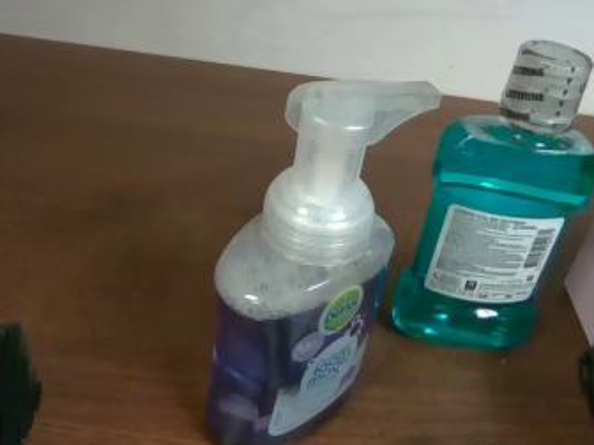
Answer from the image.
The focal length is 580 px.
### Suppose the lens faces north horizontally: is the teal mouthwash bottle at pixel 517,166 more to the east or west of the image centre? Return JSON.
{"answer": "east"}

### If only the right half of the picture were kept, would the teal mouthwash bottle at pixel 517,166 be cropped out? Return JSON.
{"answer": "no"}

